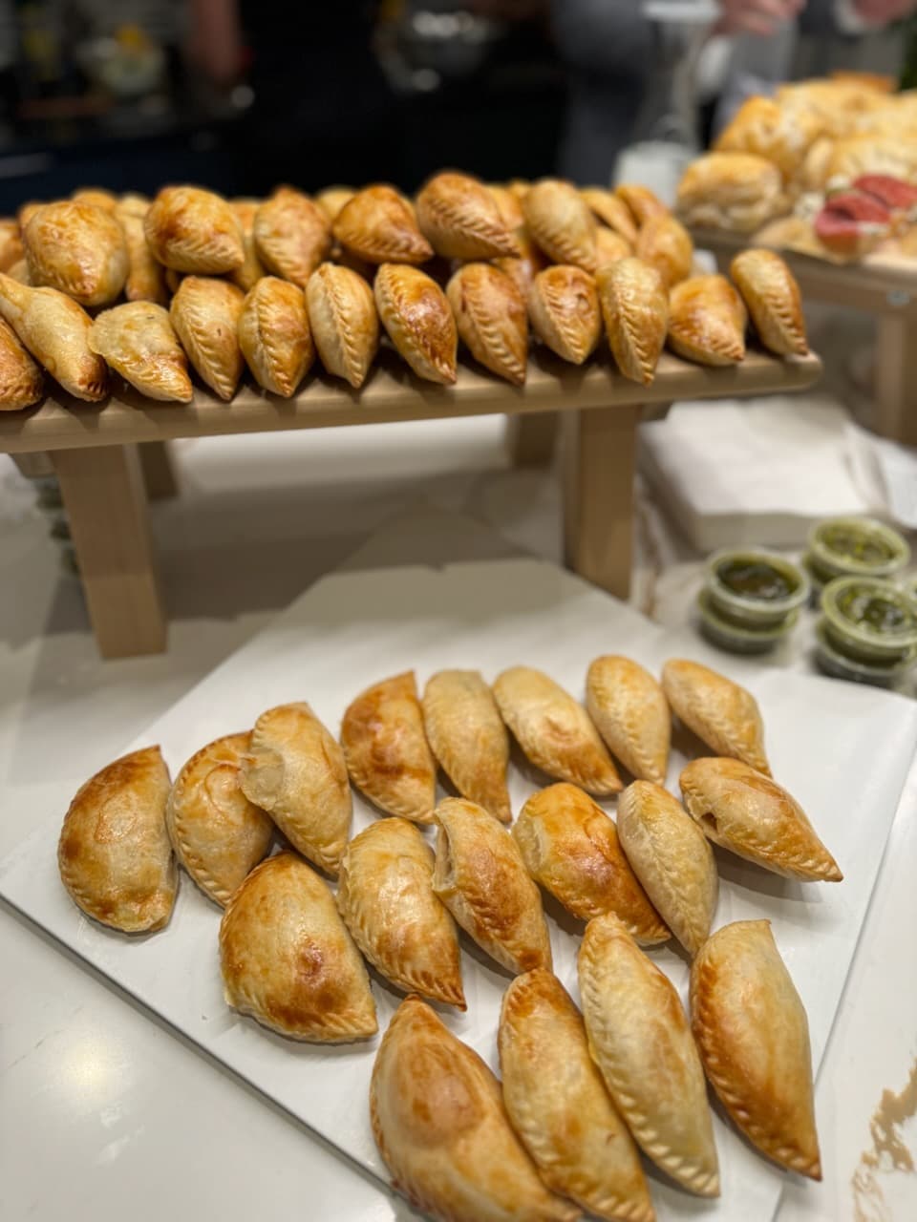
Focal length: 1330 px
**Is the camera closer to the wooden riser leg at x=113, y=546 than to the surface at x=749, y=1008? Write 1 for yes and 0 for no.**
0

**The surface at x=462, y=739 is how far from the camera?**
71.9 cm

**Report the depth value at the surface at x=104, y=794.**
67.7 cm

**The surface at x=218, y=307 — depth?**
71.9 cm

**Please give distance of the surface at x=218, y=307 from the wooden riser leg at x=113, y=546.**
16.4 cm

**How much is the distance from the surface at x=104, y=794 to the surface at x=749, y=1008?**
33.1 cm

